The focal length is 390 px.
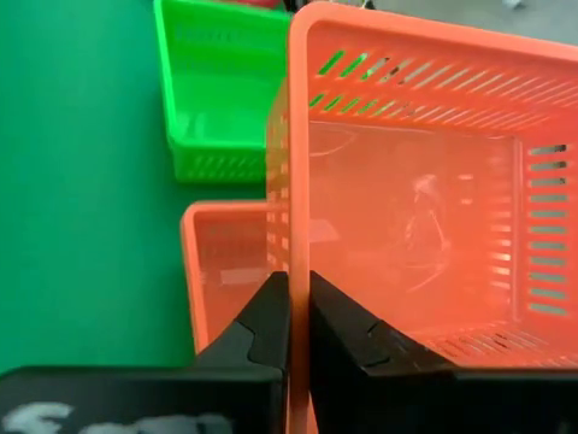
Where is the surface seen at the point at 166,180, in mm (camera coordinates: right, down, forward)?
(-83, -25, 256)

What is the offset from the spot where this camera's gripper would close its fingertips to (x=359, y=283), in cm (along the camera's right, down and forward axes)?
(2.9, 0.9, 5.6)

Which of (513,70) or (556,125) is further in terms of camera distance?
(556,125)

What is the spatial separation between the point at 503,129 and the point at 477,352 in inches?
3.78

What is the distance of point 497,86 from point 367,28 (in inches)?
2.53

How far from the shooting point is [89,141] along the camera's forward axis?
0.24m

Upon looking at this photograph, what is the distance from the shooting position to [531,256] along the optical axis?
18.9 centimetres

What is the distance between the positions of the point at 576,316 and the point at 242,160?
0.18m

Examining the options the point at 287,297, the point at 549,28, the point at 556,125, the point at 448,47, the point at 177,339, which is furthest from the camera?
the point at 549,28

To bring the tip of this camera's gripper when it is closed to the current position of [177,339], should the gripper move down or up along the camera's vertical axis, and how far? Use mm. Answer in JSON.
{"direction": "down", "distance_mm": 51}

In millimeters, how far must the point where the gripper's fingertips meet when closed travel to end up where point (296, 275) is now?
20

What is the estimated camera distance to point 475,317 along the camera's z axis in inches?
7.29

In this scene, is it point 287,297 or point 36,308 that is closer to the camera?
point 287,297

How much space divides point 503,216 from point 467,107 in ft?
0.21

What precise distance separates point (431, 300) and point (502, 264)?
0.04 metres

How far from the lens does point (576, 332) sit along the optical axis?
6.83 inches

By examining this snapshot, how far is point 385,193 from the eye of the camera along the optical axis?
16.8cm

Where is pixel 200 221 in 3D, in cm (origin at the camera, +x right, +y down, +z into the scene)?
(-4.6, 0.2, 19.7)

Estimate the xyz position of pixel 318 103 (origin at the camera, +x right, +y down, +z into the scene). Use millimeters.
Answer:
(10, -40, 140)

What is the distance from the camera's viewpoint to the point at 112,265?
21.9 centimetres

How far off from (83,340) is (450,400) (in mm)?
208

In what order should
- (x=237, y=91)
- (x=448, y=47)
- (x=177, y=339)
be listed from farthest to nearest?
(x=237, y=91) → (x=177, y=339) → (x=448, y=47)

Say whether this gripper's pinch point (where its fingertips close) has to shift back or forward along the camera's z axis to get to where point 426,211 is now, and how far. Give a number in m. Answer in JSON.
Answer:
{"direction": "forward", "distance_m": 0.066}

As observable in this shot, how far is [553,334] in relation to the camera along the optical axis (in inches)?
7.06

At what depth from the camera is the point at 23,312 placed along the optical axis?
0.19m

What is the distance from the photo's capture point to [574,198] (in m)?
0.17

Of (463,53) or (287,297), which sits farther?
(463,53)
